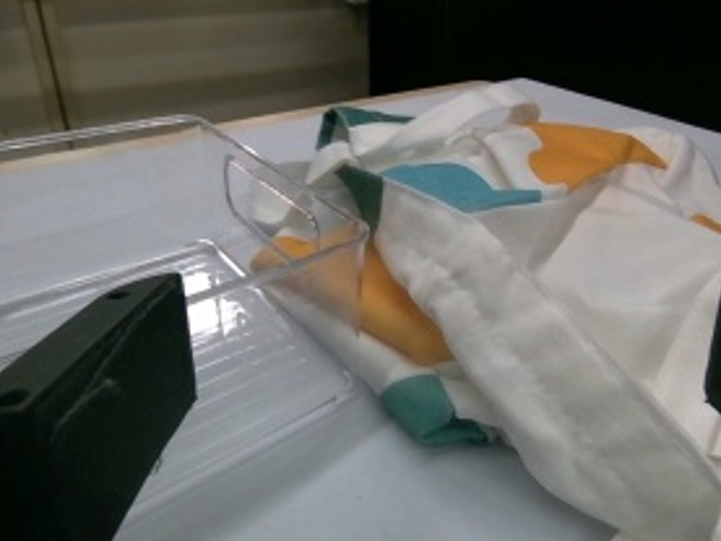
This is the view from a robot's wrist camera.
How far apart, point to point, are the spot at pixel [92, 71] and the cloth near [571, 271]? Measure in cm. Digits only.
152.5

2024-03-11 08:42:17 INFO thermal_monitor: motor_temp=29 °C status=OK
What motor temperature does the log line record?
The log line records a motor temperature of 29 °C.

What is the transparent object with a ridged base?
It is a clear plastic bin or tray.

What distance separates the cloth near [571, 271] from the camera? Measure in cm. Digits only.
25.5

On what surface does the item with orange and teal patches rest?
On a white table.

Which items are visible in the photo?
A clear plastic container, patterned fabric, a table and gripper fingers.

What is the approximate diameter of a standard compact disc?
A standard compact disc is approximately 12 centimetres in diameter.

